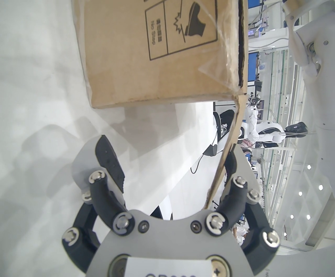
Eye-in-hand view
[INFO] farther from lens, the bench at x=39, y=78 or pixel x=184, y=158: Pixel x=184, y=158
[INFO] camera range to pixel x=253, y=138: 1.606 metres
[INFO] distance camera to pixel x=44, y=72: 0.112 metres
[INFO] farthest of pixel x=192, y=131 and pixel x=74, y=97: Pixel x=192, y=131
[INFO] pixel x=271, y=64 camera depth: 5.518 metres
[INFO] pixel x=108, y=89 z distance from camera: 0.132 metres
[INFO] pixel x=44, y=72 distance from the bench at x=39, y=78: 0.007 metres
